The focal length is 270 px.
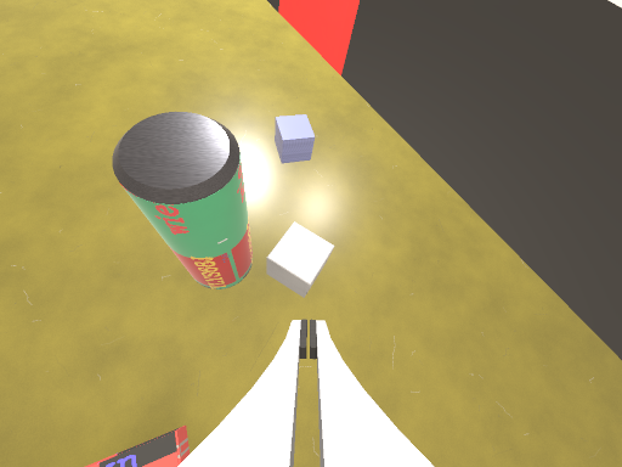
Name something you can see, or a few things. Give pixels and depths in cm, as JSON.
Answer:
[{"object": "block", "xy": [298, 259], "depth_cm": 20.3}, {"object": "cube", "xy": [294, 138], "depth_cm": 26.8}, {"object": "can", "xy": [190, 192], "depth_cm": 10.9}]

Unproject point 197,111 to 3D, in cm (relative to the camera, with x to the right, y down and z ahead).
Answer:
(-13.3, -14.3, 31.2)

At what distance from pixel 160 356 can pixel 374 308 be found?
171 mm

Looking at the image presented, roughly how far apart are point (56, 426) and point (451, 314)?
301mm

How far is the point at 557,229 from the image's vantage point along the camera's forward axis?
46.86 inches

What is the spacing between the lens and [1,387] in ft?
0.57

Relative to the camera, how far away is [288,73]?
370 mm

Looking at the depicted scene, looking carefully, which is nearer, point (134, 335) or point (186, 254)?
point (186, 254)

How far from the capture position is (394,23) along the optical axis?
1.86 metres

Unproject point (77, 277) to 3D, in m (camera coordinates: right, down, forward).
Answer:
(-0.184, 0.035, 0.211)

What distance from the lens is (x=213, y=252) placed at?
0.16m

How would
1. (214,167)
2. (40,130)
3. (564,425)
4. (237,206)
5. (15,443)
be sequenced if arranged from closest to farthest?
(214,167)
(237,206)
(15,443)
(564,425)
(40,130)

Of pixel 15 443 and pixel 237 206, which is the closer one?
pixel 237 206

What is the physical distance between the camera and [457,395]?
0.21 meters

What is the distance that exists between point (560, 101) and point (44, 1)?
2.42 m

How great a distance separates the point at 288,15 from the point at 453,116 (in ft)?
3.38

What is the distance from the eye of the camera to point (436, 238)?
27.7 centimetres

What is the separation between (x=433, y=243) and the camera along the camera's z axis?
0.899ft
